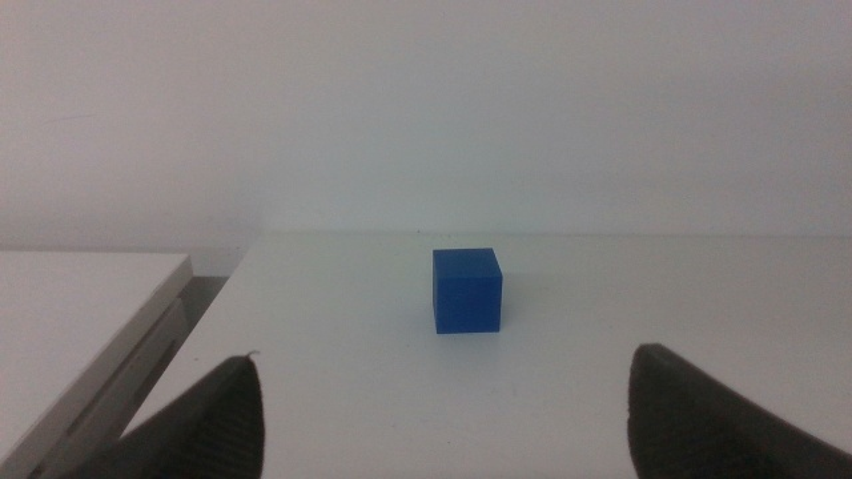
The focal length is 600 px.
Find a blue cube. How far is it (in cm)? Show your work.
Pixel: (466, 268)
Opposite edges: (467, 249), (467, 331)
Size in pixels = 331 - 249 = 82 px
True size ≈ 6.5 cm
Distance from the camera = focal length × true size / size in pixels = 600 × 6.5 / 82 = 47.6 cm
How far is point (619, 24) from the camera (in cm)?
54.4
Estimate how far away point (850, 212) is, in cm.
61.8
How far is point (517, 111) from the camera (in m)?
0.580
